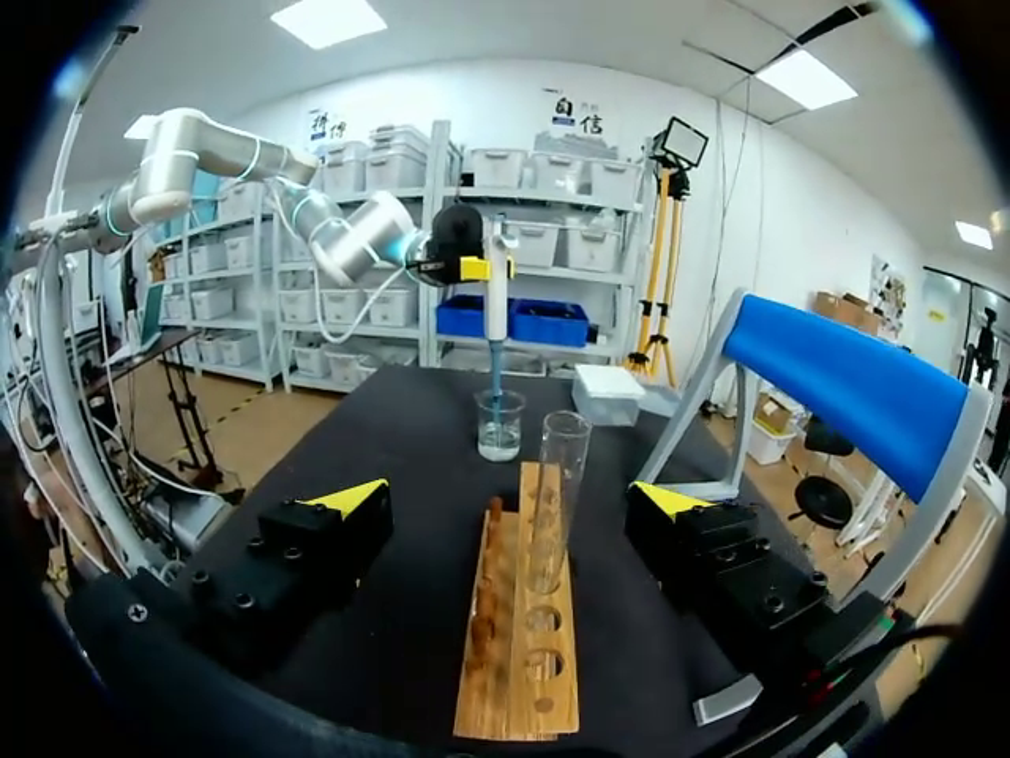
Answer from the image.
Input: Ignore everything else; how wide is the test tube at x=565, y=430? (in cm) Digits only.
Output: 1.9
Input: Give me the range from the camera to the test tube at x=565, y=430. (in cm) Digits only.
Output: 14.4
